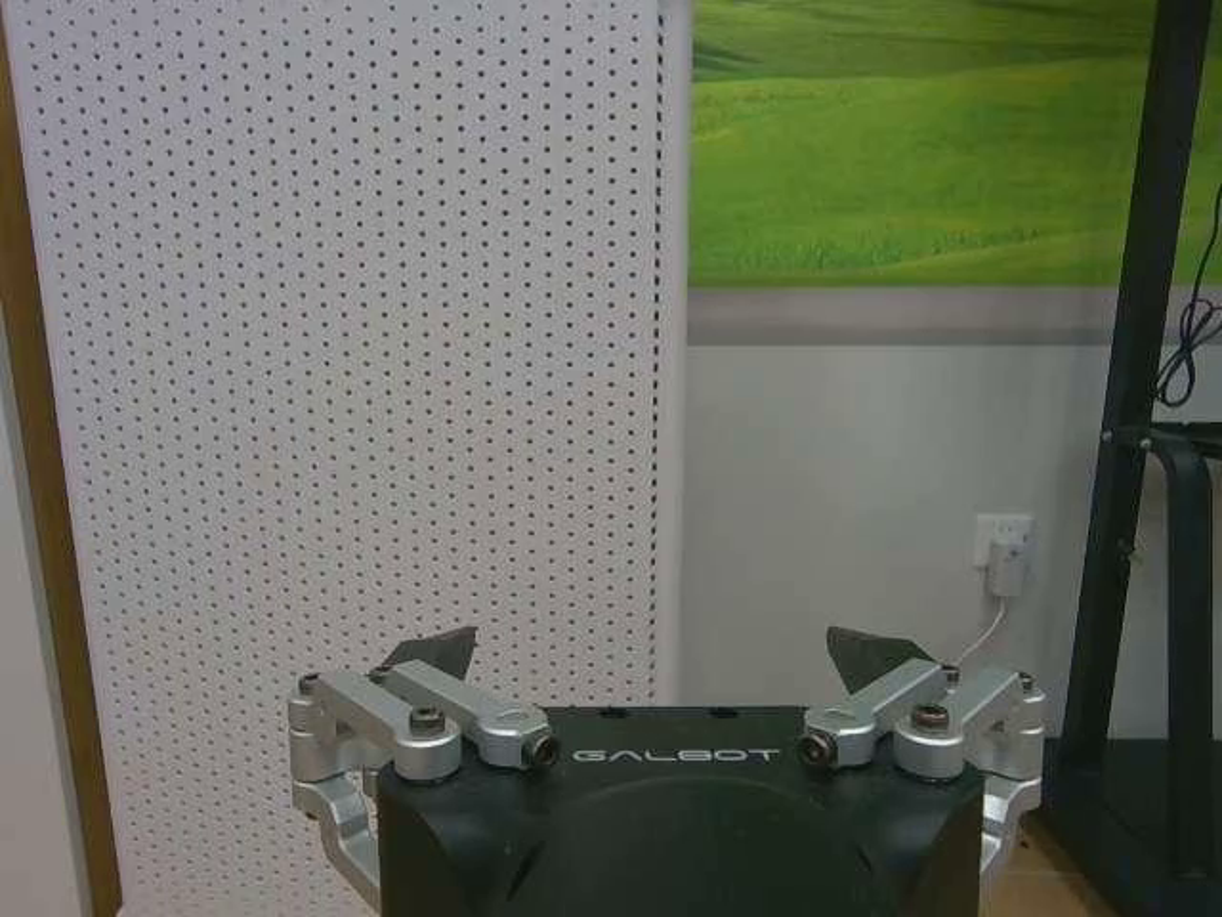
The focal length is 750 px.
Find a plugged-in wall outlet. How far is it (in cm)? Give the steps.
Location: (995, 526)
Edge pixels: (974, 541), (1030, 541)
Size in pixels = 1030 − 974 = 56 px
Real size ≈ 8.1 cm
Depth = focal length × real size ÷ size in pixels = 750 × 8.1 ÷ 56 = 108.5 cm
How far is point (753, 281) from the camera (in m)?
1.107
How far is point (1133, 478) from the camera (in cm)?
98.4
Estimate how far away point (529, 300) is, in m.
0.613
